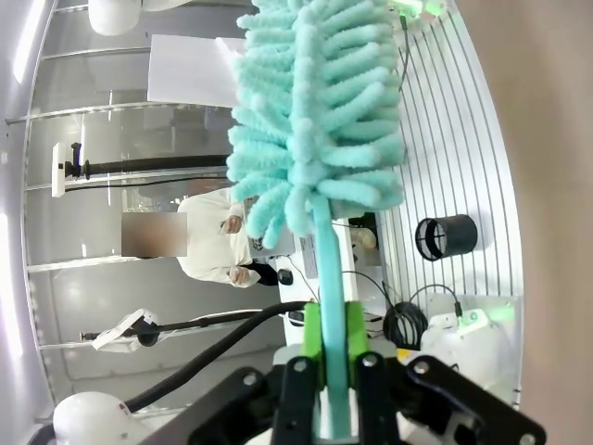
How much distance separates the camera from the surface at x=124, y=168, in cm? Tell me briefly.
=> About 44.7 cm from the camera.
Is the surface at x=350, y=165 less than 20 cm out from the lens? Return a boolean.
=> True
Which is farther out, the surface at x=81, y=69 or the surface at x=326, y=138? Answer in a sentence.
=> I'd go with the surface at x=81, y=69.
